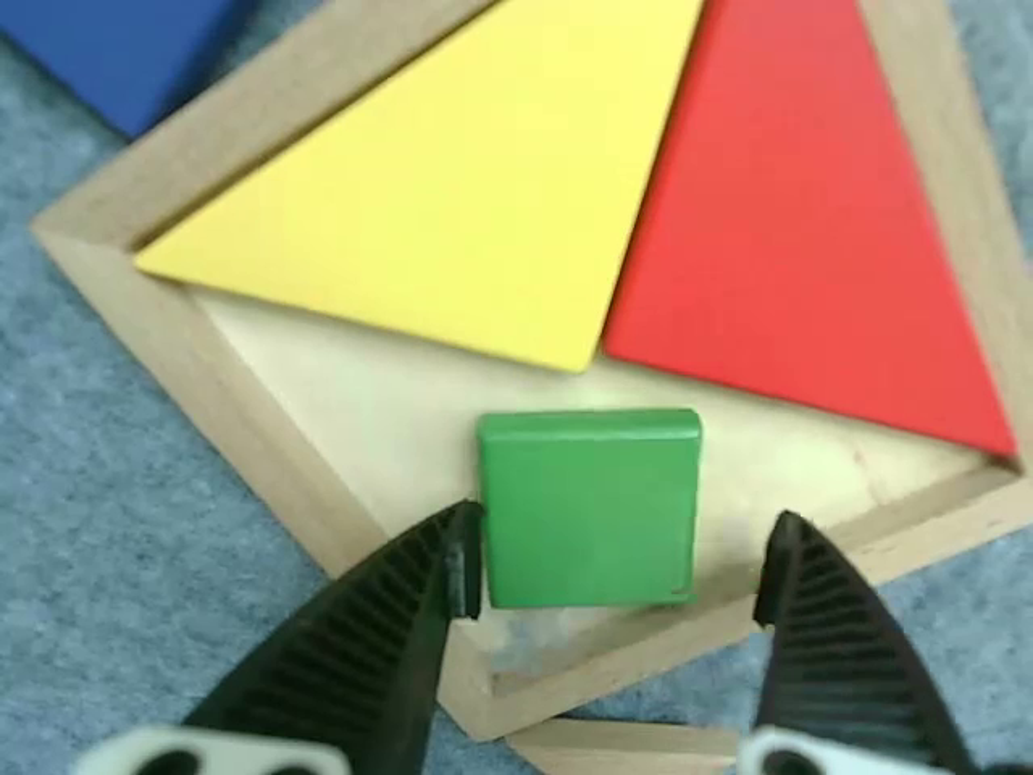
Query: Find the distance between the square wooden tray at (242, 436) and the large yellow triangle at (452, 178). Roughly is fine. Tell me briefly.
Result: ~2 in
Query: Guess how far the large red triangle at (807, 242) is from the lens. Roughly is fine. Tell me briefly.
Result: Around 4 in.
Query: Give the depth of the large yellow triangle at (452, 178) relative to the camera. Roughly is fine. Tell me briefly.
Result: Looks like 4 in.
Query: Can the hand, opened 0.7 in, get around the green square at (589, 509)?
Result: no
